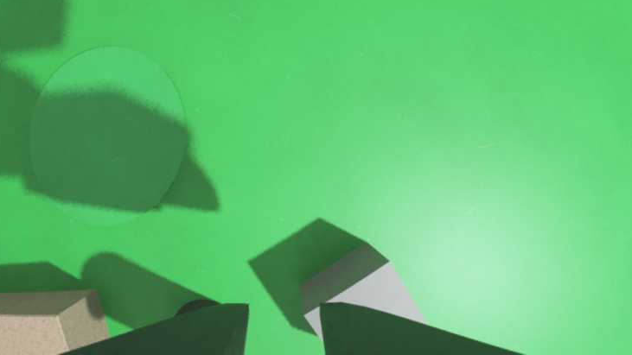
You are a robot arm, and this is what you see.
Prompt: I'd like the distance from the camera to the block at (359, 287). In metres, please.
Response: That's 0.144m.

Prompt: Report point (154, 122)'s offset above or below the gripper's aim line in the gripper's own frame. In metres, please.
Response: Just 0.065m up.

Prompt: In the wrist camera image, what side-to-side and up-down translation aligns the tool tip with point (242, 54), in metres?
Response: 0.021m left and 0.101m up should do it.

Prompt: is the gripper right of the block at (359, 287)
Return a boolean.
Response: false

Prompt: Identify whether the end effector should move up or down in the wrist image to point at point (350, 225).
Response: Go up.

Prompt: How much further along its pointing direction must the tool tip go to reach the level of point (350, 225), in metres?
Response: 0.075m ahead.

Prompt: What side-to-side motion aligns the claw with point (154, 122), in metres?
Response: Close to 0.066m left.

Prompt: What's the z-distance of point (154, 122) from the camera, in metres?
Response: I'd say 0.185m.

